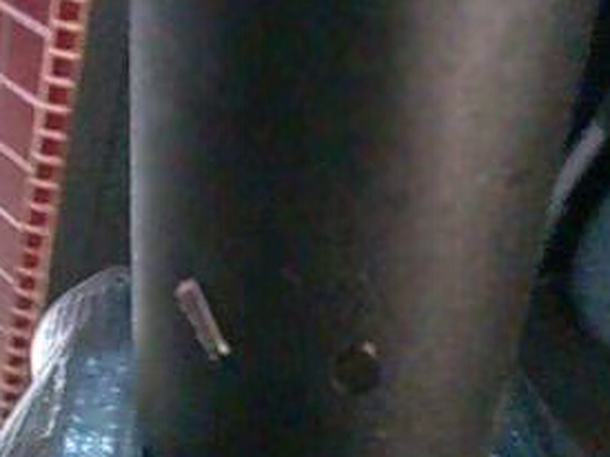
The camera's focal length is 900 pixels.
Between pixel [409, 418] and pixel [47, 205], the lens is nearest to pixel [409, 418].
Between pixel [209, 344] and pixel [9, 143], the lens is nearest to pixel [209, 344].
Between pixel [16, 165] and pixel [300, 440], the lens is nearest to pixel [300, 440].
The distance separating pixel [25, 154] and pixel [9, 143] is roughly 2.0 cm.
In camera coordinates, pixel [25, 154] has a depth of 63.9 cm.
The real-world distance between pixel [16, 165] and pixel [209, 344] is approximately 63.3 cm.
